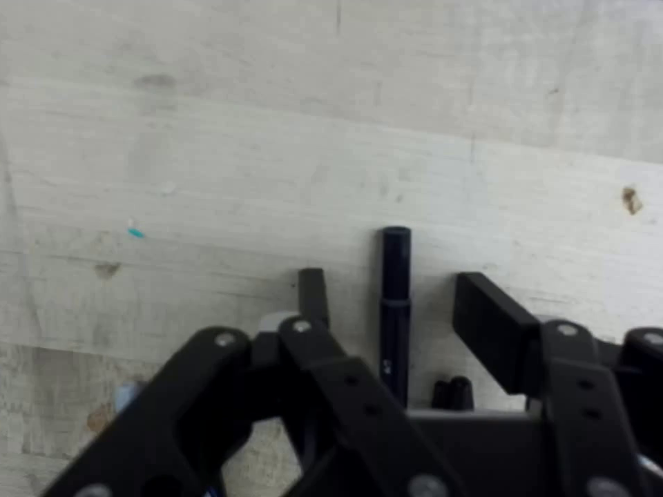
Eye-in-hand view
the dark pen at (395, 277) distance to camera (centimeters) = 16.2
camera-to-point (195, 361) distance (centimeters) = 10.8
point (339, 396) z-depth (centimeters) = 9.2
